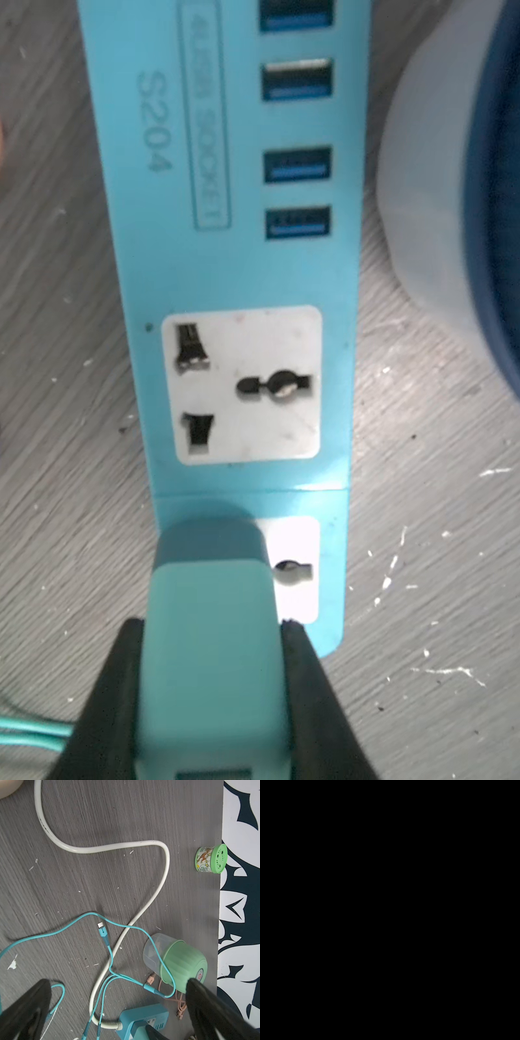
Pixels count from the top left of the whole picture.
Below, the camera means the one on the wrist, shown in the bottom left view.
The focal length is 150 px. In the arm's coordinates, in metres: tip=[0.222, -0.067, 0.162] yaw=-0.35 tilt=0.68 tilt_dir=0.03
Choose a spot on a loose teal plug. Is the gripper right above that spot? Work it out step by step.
Loose teal plug: at (101, 926)
Going straight down, the gripper lands at: (55, 923)
Error right in the picture ≈ 0.056 m
Error up in the picture ≈ -0.006 m
Picture right, in the arm's axes = (cos(yaw), sin(yaw)) = (cos(-0.35), sin(-0.35)) = (0.939, -0.343)
Picture up, in the arm's axes = (-sin(yaw), cos(yaw)) = (0.343, 0.939)
Move = error right × picture right + error up × picture up = 0.056 × (0.939, -0.343) + (-0.006) × (0.343, 0.939) = (0.051, -0.025) m
Target = tip + move = (0.222, -0.067) + (0.051, -0.025) = (0.273, -0.092) m
Length of the move = √(0.051² + (-0.025)²) = 0.057 m
Lined up (within 0.02 m)? 0.057 ≥ 0.02, so no
